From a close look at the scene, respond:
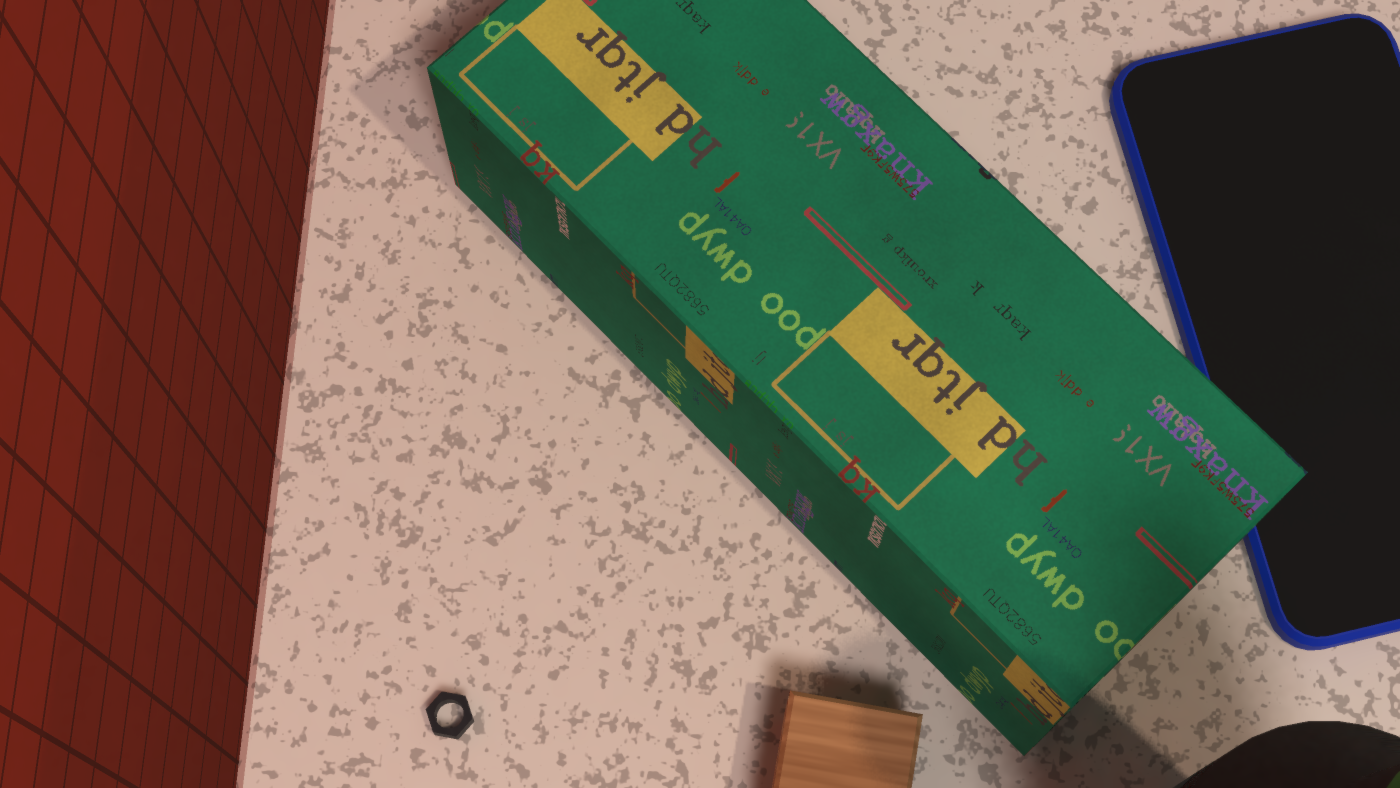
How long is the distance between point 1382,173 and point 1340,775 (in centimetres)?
24.5

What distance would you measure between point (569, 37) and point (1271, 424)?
0.625ft

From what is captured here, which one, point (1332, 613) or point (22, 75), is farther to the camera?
point (22, 75)

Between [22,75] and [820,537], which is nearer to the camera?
[820,537]

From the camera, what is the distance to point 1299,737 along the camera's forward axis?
1.350 ft

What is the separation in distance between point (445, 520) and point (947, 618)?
0.128 m

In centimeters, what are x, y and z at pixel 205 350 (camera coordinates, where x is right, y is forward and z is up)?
(-22.6, 110.0, 2.0)

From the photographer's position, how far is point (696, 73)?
529 mm

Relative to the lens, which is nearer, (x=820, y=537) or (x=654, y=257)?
(x=654, y=257)

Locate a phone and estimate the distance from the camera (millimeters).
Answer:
(1290, 287), 583 millimeters

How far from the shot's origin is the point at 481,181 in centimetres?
57.0

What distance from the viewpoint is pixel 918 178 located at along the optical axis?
0.522 metres

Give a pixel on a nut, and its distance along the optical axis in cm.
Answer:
(442, 701), 55.6 cm

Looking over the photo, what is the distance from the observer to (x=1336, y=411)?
0.574m

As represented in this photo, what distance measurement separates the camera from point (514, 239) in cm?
58.8

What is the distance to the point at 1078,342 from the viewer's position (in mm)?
512

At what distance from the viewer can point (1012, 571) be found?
0.497m

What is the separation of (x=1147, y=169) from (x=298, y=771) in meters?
0.250

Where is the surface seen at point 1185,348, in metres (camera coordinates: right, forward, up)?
(0.118, 0.584, 0.011)
